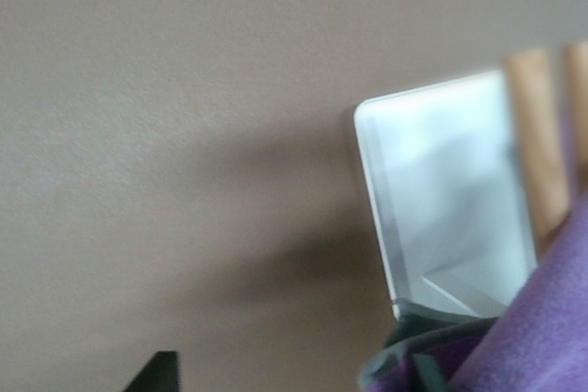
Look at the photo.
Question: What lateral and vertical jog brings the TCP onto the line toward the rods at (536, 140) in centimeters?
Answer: right 8.6 centimeters and up 8.9 centimeters

